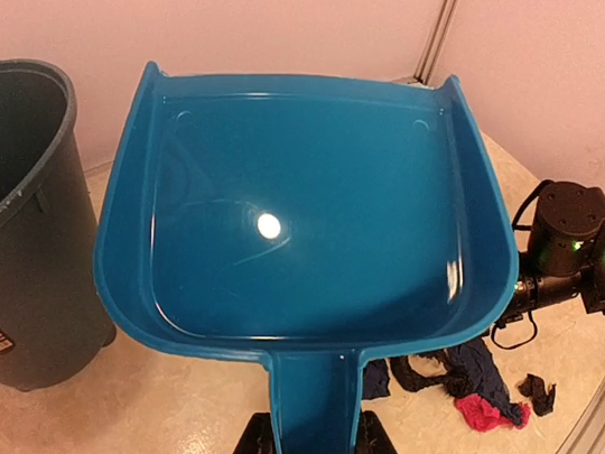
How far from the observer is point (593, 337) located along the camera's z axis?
488 mm

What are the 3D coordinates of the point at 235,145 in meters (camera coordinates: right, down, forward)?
(-0.023, -0.028, 0.134)

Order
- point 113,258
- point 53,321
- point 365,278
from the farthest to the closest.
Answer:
point 53,321, point 365,278, point 113,258

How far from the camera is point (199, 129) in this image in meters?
0.135

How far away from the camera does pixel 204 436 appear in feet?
1.175

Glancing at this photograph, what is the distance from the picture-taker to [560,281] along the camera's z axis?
30.8cm

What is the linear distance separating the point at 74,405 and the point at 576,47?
984 millimetres

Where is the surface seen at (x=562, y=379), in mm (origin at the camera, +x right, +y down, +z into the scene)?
(362, 211, 440)

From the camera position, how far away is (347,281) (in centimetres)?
12.0

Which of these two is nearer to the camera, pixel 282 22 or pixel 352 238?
pixel 352 238

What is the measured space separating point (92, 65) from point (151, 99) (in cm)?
44.8

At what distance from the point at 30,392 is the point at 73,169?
0.280 meters

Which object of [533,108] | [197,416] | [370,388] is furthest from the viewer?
[533,108]

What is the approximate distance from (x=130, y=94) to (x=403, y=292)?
56.4cm

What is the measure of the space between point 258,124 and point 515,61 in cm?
82.6

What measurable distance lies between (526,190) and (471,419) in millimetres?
486

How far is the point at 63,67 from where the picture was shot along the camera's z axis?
1.460 feet

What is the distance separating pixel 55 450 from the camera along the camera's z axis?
314 mm

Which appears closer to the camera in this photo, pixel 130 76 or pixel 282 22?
pixel 130 76

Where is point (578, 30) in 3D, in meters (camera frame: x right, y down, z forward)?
(0.532, -0.382, 0.569)

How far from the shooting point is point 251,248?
122 millimetres

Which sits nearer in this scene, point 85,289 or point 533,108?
point 85,289

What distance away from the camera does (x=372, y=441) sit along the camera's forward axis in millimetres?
76
